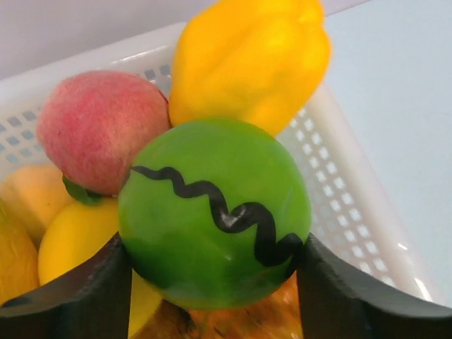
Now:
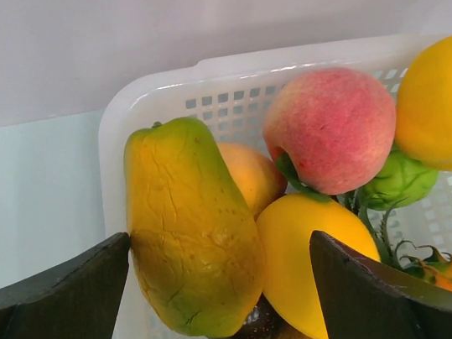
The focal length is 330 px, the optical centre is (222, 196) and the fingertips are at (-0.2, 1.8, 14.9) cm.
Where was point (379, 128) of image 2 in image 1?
[120, 122]
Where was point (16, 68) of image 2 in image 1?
out of view
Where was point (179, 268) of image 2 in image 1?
out of view
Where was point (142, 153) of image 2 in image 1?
out of view
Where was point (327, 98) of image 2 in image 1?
[61, 104]
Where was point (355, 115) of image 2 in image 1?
[87, 115]
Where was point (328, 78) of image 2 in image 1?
[68, 84]
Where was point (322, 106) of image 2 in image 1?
[56, 113]
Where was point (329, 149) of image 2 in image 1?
[72, 153]
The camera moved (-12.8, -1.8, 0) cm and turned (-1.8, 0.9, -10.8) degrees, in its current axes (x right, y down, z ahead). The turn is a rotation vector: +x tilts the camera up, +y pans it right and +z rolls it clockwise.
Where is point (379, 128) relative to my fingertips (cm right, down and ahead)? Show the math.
Same point in image 1: (120, 122)
Lens distortion: small
Corrected for the turn = (120, 122) rotated by (1.8, -0.9, 10.8) degrees = (130, 92)
Parallax in x = 130 - 379 = -249 px
Pixels from centre = 130 - 222 = -92 px
Depth = (focal length * move right - pixels from centre * move ahead) / parallax = (330 * (-12.8) - (-92) * 0) / (-249) = (-4224 - 0) / (-249) = -4224 / (-249) = 17.0 cm
Right of the camera ≈ 8.2 cm
Down from the camera ≈ -3.5 cm
From the fingertips = (right, down, depth) - fingertips = (8.2, -3.5, 17.0) - (-0.2, 1.8, 14.9) = (8.4, -5.3, 2.1) cm
If I closed now, would that point be between the fingertips? no
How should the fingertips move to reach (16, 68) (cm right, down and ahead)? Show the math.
Same point in image 1: out of view, so can't triangulate
Depth by eye ≈ 22.7 cm
Right of the camera ≈ -14.4 cm
Down from the camera ≈ -8.9 cm
From the fingertips = (right, down, depth) - fingertips = (-14.4, -8.9, 22.7) - (-0.2, 1.8, 14.9) = (-14.2, -10.7, 7.8) cm
If I closed now, would that point be between the fingertips? no
